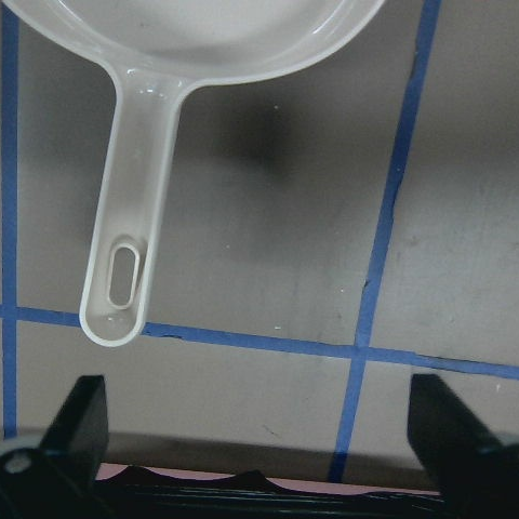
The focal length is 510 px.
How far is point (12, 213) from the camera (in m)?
0.317
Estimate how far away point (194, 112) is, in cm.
29.9
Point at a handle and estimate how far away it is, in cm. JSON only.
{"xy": [149, 97], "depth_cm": 24.5}
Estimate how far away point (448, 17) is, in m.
0.284
